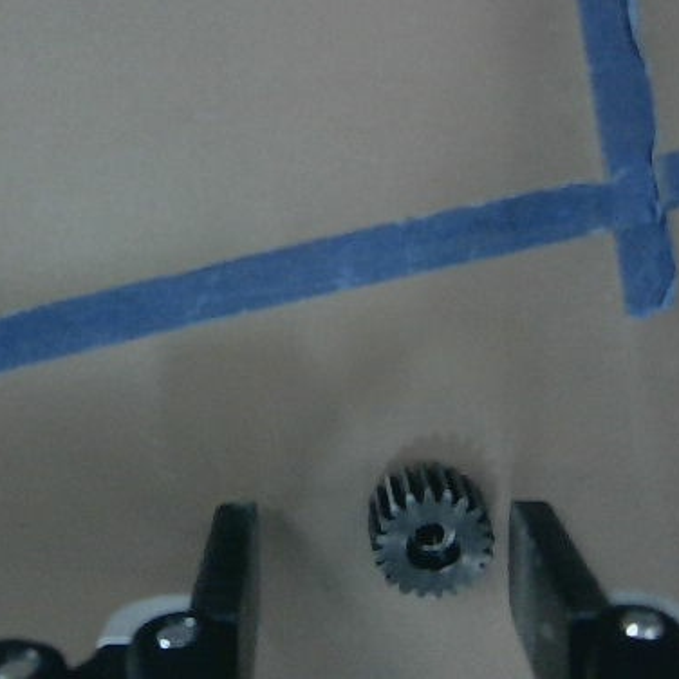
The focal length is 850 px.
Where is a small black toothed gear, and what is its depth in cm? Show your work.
Location: (430, 533)
Endpoints: (412, 467), (446, 590)
Span in the image = sqrt((446 - 412)**2 + (590 - 467)**2) = 128 px
True span ~ 2.6 cm
Distance = focal length * true span / span in the image = 850 * 2.6 / 128 = 17.3 cm
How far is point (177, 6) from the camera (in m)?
0.14
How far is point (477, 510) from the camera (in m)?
0.17
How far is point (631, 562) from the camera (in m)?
0.17
